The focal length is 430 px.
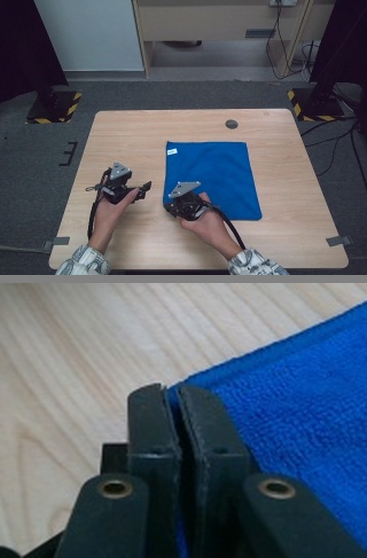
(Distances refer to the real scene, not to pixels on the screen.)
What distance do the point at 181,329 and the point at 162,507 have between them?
3.61 inches

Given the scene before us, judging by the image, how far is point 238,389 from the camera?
0.126 metres

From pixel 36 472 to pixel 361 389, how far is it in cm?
9.7

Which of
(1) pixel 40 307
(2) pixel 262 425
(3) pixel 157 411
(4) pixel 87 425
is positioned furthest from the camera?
(1) pixel 40 307

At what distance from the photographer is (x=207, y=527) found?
0.255 feet

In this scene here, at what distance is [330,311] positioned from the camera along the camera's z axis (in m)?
0.159

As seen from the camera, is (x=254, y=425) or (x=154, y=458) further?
(x=254, y=425)

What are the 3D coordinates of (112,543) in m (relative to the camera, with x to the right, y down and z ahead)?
(-0.010, 0.017, 0.058)

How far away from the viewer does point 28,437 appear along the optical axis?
0.447ft

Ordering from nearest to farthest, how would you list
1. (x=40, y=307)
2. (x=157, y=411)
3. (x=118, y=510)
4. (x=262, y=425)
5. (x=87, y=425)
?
(x=118, y=510)
(x=157, y=411)
(x=262, y=425)
(x=87, y=425)
(x=40, y=307)

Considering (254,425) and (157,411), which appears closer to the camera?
(157,411)

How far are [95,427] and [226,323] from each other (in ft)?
0.202

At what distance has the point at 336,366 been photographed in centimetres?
12.8

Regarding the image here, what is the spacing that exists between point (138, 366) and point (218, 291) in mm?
45

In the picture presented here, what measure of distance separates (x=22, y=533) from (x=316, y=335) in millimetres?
117

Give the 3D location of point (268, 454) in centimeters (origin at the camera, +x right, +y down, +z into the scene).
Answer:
(2.0, 0.8, 10.9)

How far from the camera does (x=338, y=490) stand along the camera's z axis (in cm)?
10.2

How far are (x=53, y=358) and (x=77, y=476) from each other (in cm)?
4.6

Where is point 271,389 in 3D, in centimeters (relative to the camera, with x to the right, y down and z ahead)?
(2.4, -0.9, 12.3)

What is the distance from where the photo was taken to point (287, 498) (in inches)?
2.76

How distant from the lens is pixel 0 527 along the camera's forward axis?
4.86 inches

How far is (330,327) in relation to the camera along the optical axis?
6.09 inches

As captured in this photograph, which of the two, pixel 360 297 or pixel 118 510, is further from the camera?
pixel 360 297
